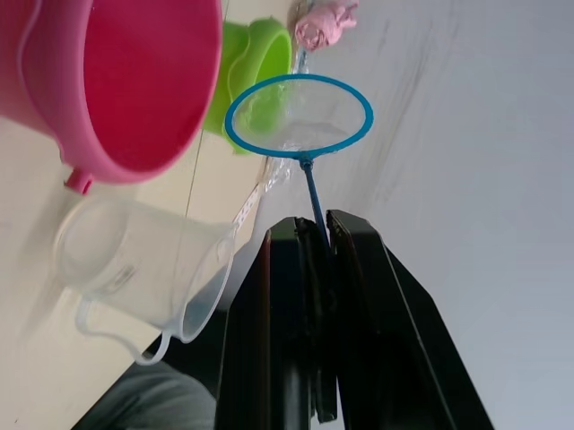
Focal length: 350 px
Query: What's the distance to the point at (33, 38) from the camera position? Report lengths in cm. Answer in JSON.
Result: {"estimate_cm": 11.4}
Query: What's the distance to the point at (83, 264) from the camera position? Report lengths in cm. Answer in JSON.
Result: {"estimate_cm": 28.3}
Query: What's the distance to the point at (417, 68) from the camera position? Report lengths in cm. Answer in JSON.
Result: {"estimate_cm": 71.1}
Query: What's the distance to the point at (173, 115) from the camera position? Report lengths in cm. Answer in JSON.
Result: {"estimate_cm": 20.9}
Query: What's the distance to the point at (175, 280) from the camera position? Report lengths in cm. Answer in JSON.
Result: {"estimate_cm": 27.5}
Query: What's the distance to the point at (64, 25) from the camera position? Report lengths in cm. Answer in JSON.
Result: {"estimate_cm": 11.4}
